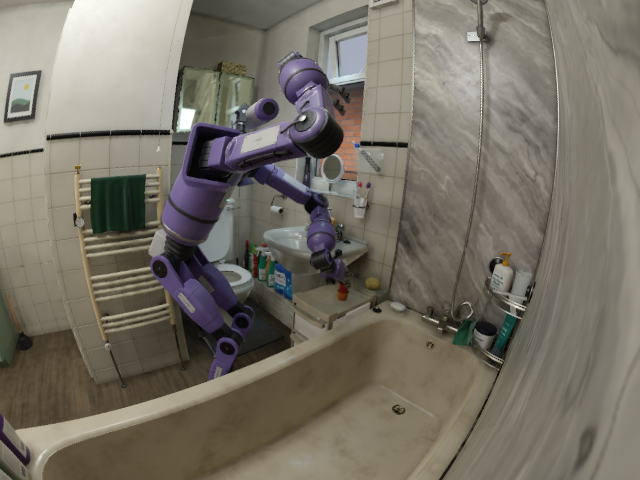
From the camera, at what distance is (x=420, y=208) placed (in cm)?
121.1

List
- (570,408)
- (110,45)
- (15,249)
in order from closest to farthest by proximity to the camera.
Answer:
(570,408) < (110,45) < (15,249)

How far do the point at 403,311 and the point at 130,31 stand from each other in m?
1.929

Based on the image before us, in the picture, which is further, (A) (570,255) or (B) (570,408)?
(A) (570,255)

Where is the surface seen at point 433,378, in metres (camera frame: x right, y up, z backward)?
(0.523, -0.639, -1.065)

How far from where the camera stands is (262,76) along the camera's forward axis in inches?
79.24

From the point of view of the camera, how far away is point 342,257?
4.264 feet

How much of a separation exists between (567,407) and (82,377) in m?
1.970

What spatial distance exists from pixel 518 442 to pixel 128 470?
98.9 centimetres

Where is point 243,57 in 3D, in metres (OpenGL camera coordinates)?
(-0.649, 1.549, -1.882)

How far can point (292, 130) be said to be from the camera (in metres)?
0.544

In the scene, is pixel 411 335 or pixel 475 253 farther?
pixel 411 335

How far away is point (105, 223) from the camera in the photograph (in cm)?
92.8

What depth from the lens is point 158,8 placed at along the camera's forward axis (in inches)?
32.39

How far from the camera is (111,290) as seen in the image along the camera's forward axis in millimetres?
1001

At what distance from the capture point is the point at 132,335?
118.2cm

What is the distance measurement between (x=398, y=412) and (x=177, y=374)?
48.88 inches

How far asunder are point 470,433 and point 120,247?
62.13 inches

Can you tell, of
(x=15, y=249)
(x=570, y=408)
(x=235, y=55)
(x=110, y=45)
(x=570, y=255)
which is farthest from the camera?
(x=235, y=55)

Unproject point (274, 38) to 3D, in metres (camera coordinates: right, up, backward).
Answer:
(-0.386, 1.708, -1.840)

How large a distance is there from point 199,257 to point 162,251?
0.659 feet

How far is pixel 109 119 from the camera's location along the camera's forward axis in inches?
34.79

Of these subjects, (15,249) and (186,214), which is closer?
(186,214)
